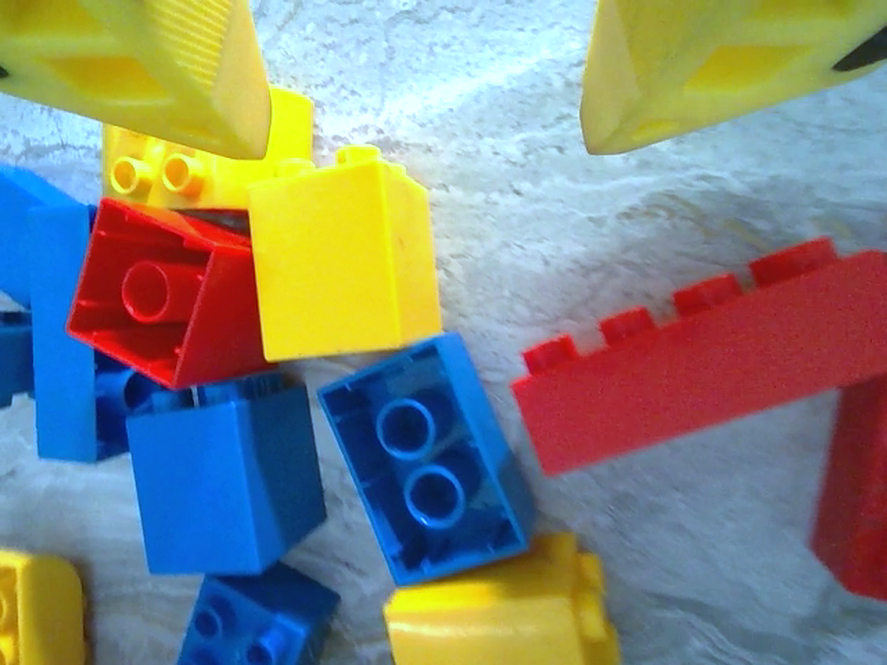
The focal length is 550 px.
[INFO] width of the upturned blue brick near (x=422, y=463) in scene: 3.5 centimeters
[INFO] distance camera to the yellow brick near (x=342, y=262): 11.0 centimeters
